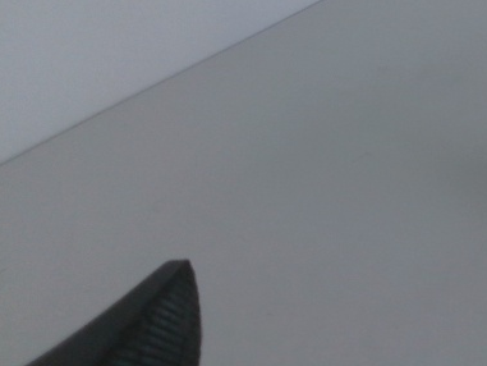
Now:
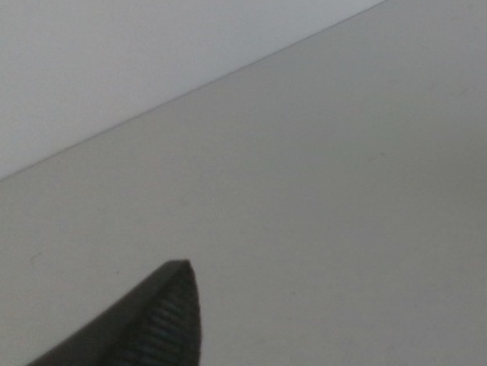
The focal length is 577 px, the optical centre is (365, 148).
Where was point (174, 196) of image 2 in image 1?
[150, 195]
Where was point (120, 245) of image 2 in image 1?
[95, 250]
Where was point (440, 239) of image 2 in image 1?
[427, 248]
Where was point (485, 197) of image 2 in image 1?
[474, 200]
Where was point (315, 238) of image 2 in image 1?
[298, 245]
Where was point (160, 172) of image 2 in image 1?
[135, 167]
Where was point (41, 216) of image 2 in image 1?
[11, 217]
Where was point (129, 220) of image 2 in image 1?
[104, 222]
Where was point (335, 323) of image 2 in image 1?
[319, 340]
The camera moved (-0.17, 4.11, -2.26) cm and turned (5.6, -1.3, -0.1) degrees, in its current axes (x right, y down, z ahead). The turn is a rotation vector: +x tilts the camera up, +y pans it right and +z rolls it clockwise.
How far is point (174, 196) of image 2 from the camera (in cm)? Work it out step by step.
Match in image 1: (150, 195)
Lens distortion: small
Corrected for the turn = (150, 195) rotated by (-5.6, 1.3, 0.1) degrees = (162, 251)
Disparity in y = 251 - 196 = 55 px
Pixels from centre = 251 - 148 = 103 px
Depth = (focal length * move down - pixels from centre * move ahead) / disparity = (577 * 4.11 - 103 * (-2.26)) / 55 = (2371.47 - (-232.78)) / 55 = 2604.25 / 55 = 47.4 cm
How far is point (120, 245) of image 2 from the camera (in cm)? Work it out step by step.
Match in image 1: (95, 250)
Lens distortion: small
Corrected for the turn = (95, 250) rotated by (-5.6, 1.3, 0.1) degrees = (105, 308)
Disparity in y = 308 - 245 = 63 px
Pixels from centre = 308 - 148 = 160 px
Depth = (focal length * move down - pixels from centre * move ahead) / disparity = (577 * 4.11 - 160 * (-2.26)) / 63 = (2371.47 - (-361.6)) / 63 = 2733.07 / 63 = 43.4 cm
